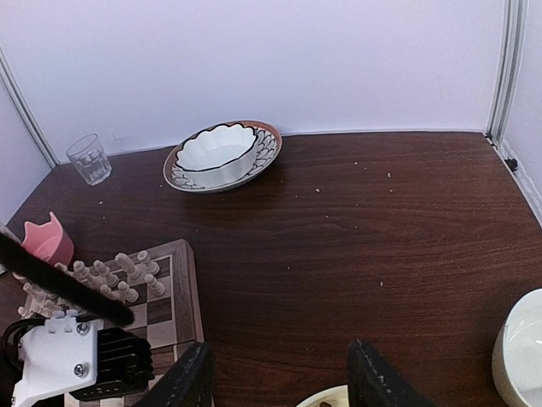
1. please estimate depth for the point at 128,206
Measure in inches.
Approximately 18.8in.
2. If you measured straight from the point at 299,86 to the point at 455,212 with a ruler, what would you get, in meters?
Approximately 0.345m.
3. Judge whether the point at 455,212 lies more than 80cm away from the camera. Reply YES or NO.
NO.
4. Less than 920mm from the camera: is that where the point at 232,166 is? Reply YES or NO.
YES.
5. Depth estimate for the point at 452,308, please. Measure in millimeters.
Approximately 247mm.
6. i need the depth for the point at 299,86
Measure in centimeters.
Approximately 50.5cm.
